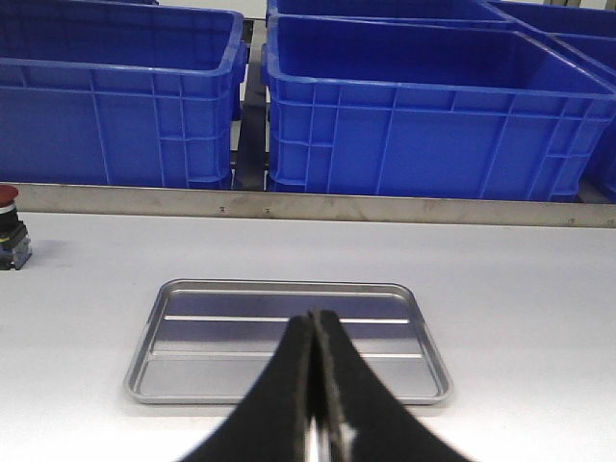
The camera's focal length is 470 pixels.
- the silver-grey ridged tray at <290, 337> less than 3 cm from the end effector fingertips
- Yes.
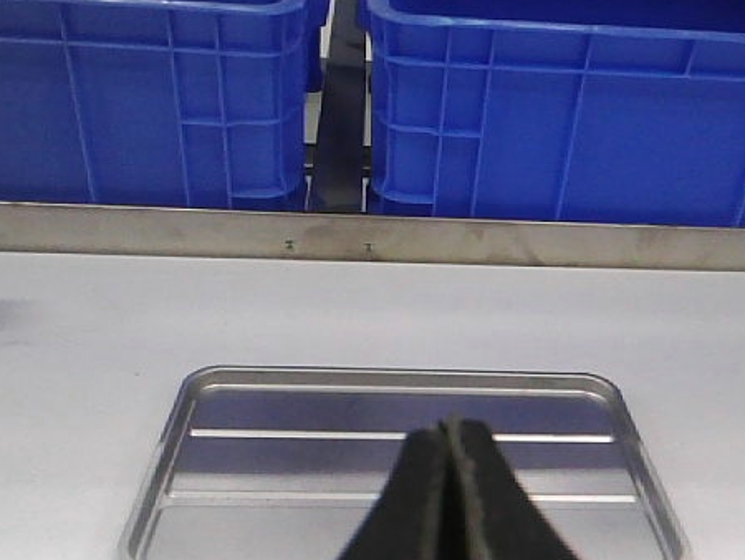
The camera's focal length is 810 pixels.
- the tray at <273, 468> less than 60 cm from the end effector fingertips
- Yes.
